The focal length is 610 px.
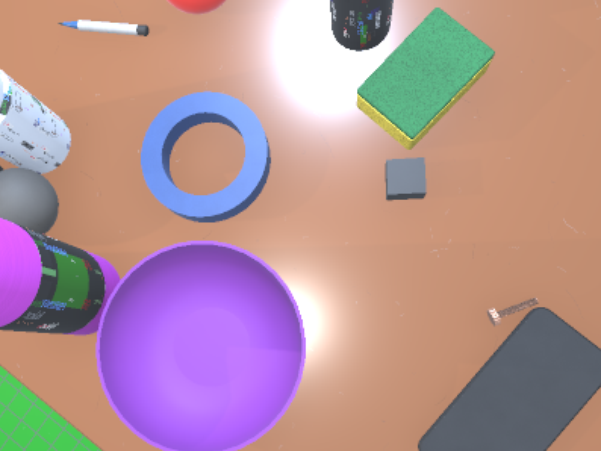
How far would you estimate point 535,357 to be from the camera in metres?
0.502

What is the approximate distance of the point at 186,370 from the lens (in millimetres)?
525

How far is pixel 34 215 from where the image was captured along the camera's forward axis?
51.5 centimetres

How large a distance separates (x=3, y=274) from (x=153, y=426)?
197 millimetres

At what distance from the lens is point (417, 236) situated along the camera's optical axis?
538 mm

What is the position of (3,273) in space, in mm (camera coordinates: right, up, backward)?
(-181, -29, -360)

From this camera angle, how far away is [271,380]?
1.668ft

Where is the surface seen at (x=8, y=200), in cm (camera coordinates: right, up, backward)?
(-24.7, 2.1, -50.4)

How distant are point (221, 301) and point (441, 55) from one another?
278 mm

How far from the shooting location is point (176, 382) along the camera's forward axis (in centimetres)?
52.3

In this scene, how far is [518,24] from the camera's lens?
569 mm

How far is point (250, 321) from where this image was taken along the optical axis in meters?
0.529
